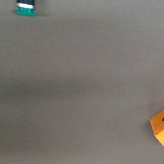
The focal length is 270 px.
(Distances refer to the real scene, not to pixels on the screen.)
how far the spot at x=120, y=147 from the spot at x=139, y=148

Close to 44mm.

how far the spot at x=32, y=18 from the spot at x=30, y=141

Close to 262mm.

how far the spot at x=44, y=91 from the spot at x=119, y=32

Close to 190mm.

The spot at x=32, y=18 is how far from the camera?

Roughly 522mm.

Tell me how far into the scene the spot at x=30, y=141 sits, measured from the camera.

About 606mm from the camera.

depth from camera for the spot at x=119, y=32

It's 515mm away.

